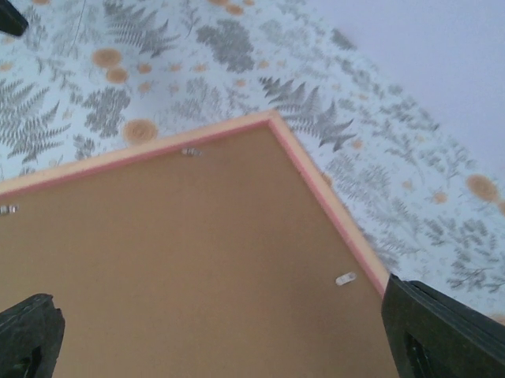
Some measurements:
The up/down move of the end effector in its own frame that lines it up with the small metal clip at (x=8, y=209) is 9.1 centimetres down.
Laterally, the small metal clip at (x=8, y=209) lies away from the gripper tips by 21.9 centimetres to the left.
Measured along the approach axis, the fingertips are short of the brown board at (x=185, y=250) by 20.4 centimetres.
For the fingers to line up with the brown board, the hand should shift 3.7 centimetres to the left.
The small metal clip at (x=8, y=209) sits 34.3 centimetres from the camera.
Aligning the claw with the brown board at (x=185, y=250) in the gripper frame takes 3.7 centimetres to the left and 12.3 centimetres down.
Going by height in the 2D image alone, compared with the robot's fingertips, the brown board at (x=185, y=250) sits higher.
